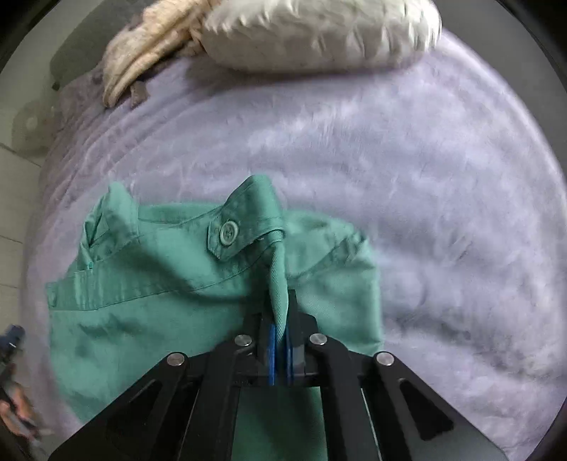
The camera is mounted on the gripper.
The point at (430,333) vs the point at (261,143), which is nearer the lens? the point at (430,333)
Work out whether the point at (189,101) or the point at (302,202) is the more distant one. the point at (189,101)
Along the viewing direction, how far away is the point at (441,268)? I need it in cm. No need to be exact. ~12 cm
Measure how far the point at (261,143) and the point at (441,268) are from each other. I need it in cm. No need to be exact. ~19 cm
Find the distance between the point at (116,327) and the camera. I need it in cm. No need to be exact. ~15 cm
